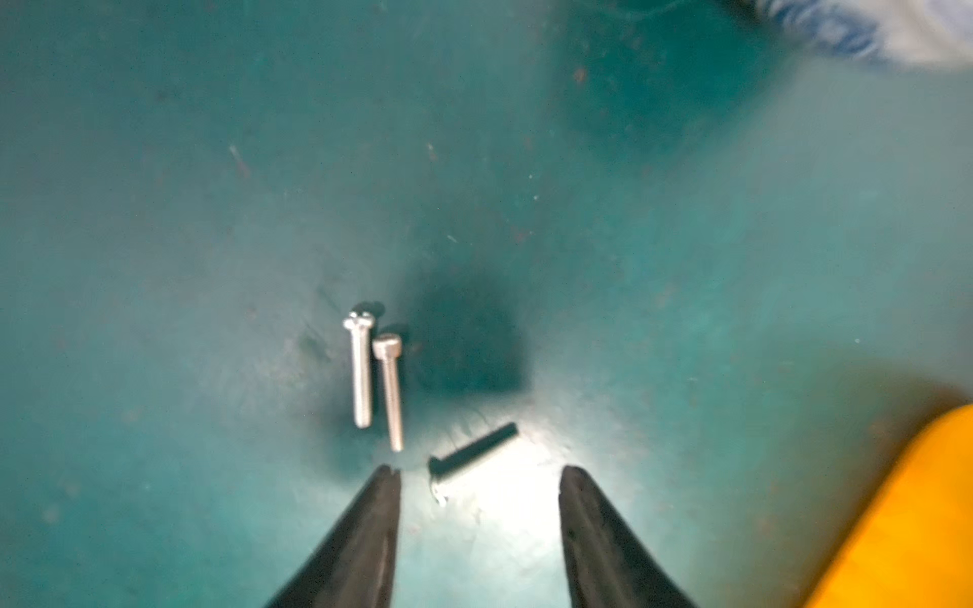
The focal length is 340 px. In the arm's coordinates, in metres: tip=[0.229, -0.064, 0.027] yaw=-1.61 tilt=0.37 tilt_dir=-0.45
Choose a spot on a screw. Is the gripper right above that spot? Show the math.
Screw: at (386, 347)
Spot straight below the gripper: (473, 447)
Error right in the picture ~ -0.026 m
Error up in the picture ~ 0.035 m
Picture right, in the arm's axes = (cos(yaw), sin(yaw)) = (cos(-1.61), sin(-1.61)) = (-0.039, -0.999)
Picture up, in the arm's axes = (-sin(yaw), cos(yaw)) = (0.999, -0.039)
Move = error right * picture right + error up * picture up = -0.026 * (-0.039, -0.999) + 0.035 * (0.999, -0.039) = (0.036, 0.025) m
New position = tip + move = (0.229, -0.064) + (0.036, 0.025) = (0.265, -0.039) m
Distance to move = sqrt(0.036**2 + 0.025**2) = 0.044 m
Lined up (within 0.02 m)? 0.044 >= 0.02, so no
